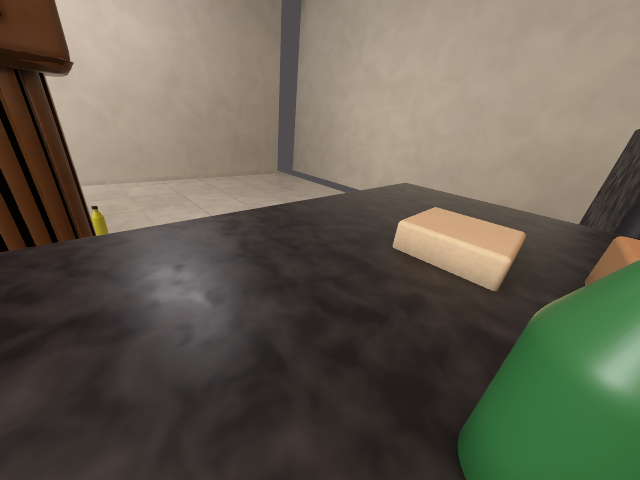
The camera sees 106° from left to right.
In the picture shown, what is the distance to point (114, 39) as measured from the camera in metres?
2.936

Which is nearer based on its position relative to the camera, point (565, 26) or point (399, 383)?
point (399, 383)

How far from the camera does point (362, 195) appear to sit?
28.55 inches

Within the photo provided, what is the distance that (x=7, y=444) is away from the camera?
132 millimetres

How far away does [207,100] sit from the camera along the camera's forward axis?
3875mm

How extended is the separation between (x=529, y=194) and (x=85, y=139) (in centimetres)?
563.7

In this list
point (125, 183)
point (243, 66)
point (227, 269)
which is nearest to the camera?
point (227, 269)

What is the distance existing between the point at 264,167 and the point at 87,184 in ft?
9.172

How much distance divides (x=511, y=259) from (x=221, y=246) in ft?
1.292

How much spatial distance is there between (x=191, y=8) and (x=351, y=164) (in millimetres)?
3258

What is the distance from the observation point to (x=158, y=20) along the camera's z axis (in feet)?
10.316

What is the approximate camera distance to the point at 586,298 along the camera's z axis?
0.322 feet

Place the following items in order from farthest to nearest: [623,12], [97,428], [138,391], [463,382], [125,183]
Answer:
1. [125,183]
2. [623,12]
3. [463,382]
4. [138,391]
5. [97,428]

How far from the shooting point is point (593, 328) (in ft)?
0.297

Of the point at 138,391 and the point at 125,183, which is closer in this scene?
the point at 138,391

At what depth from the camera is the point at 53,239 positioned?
54.4 cm

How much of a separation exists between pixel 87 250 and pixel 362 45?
499.1 cm

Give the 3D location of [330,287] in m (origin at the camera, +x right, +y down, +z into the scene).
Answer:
(0.013, 0.058, 0.292)

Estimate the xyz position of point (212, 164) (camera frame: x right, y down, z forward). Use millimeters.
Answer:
(-1923, -1351, 4295)

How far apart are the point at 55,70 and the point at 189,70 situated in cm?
409.7

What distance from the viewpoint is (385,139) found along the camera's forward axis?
4.088 meters

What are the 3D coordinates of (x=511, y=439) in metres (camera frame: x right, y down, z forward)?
(0.090, 0.094, 0.113)

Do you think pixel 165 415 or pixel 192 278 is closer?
pixel 165 415
